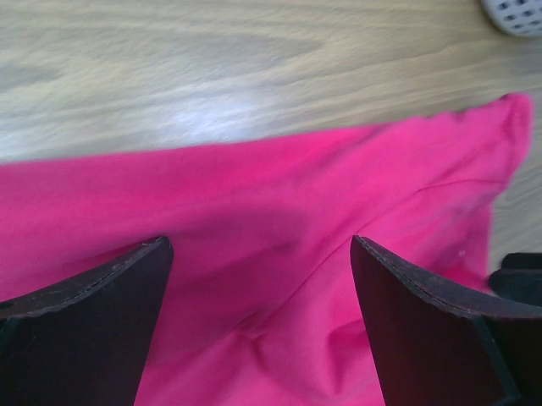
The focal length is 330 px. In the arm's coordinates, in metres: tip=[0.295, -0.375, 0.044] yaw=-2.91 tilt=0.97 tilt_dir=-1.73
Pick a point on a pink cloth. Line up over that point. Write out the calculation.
Pink cloth: pixel (260, 326)
Spot straight below the gripper: (245, 239)
Offset right in the picture ≈ 0.009 m
Offset up in the picture ≈ -0.046 m
Picture right, in the arm's axes = (cos(yaw), sin(yaw)) = (cos(-2.91), sin(-2.91)) = (-0.973, -0.230)
Picture up, in the arm's axes = (-sin(yaw), cos(yaw)) = (0.230, -0.973)
Move = offset right × picture right + offset up × picture up = 0.009 × (-0.973, -0.230) + (-0.046) × (0.230, -0.973) = (-0.019, 0.043) m
New position = tip + move = (0.295, -0.375) + (-0.019, 0.043) = (0.276, -0.332) m
Distance to move = √((-0.019)² + 0.043²) = 0.047 m
Already lined up (within 0.02 m)? 0.047 ≥ 0.02, so no
